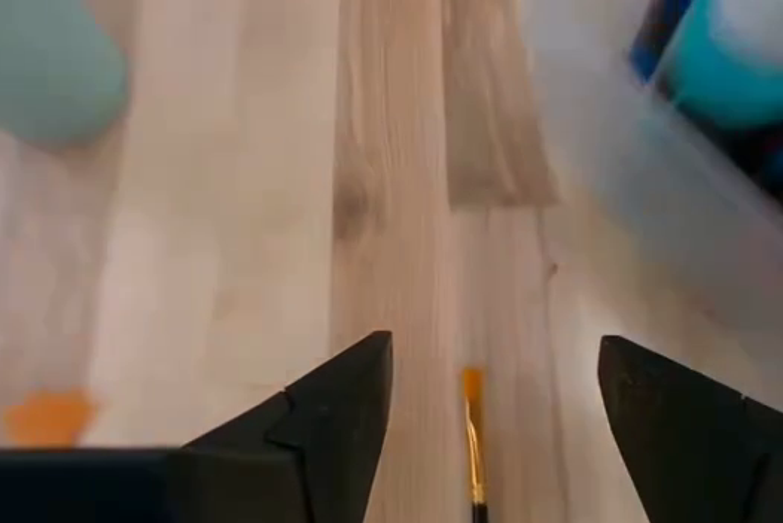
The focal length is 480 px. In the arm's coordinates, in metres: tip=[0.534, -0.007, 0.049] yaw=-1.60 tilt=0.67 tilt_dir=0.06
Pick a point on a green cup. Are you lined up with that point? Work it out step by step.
Green cup: pixel (51, 61)
Going straight down, the gripper lands at: (497, 375)
Error right in the image ≈ -0.156 m
Error up in the image ≈ 0.106 m
Image right, in the arm's axes = (cos(yaw), sin(yaw)) = (cos(-1.60), sin(-1.60)) = (-0.029, -1.000)
Image up, in the arm's axes = (-sin(yaw), cos(yaw)) = (1.000, -0.029)
Move = error right × image right + error up × image up = -0.156 × (-0.029, -1.000) + 0.106 × (1.000, -0.029) = (0.111, 0.153) m
New position = tip + move = (0.534, -0.007) + (0.111, 0.153) = (0.645, 0.146) m
Distance to move = √(0.111² + 0.153²) = 0.189 m
Lined up (within 0.02 m)? 0.189 ≥ 0.02, so no
